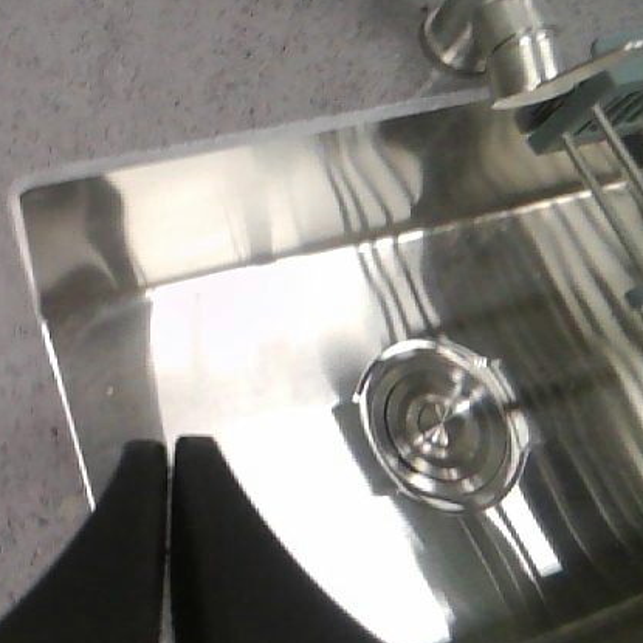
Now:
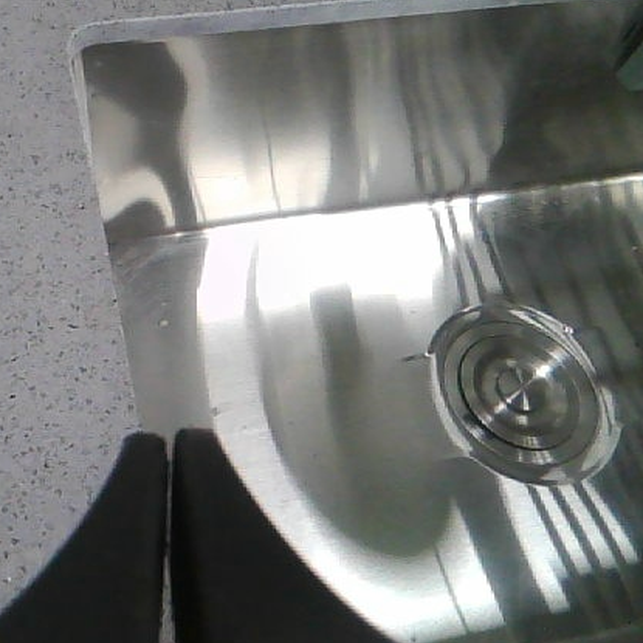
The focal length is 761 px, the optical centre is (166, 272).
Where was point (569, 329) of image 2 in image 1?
[484, 360]
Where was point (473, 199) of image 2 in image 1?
[395, 239]
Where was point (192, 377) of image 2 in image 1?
hidden
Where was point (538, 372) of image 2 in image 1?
[454, 406]
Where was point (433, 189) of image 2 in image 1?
[359, 234]
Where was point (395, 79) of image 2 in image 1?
[323, 170]
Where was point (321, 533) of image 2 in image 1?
hidden
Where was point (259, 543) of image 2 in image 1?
on the gripper
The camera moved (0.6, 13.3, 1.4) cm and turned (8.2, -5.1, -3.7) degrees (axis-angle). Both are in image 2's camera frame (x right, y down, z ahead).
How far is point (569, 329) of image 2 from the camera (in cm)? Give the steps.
Match in image 1: (484, 360)
Lens distortion: small
Without the rotation = (484, 360) rotated by (-8.2, 5.1, 3.7) degrees = (568, 504)
Shift in y = 504 − 329 = 175 px
Pixels from centre = 504 − 272 = 232 px
Depth = (focal length × move down − pixels from centre × move ahead) ÷ shift = (761 × 13.3 − 232 × 1.4) ÷ 175 = (10121.3 − 324.8) ÷ 175 = 9796.5 ÷ 175 = 56.0 cm
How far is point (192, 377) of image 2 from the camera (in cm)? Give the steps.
Match in image 1: hidden, so can't triangulate
Depth by eye ≈ 52.0 cm
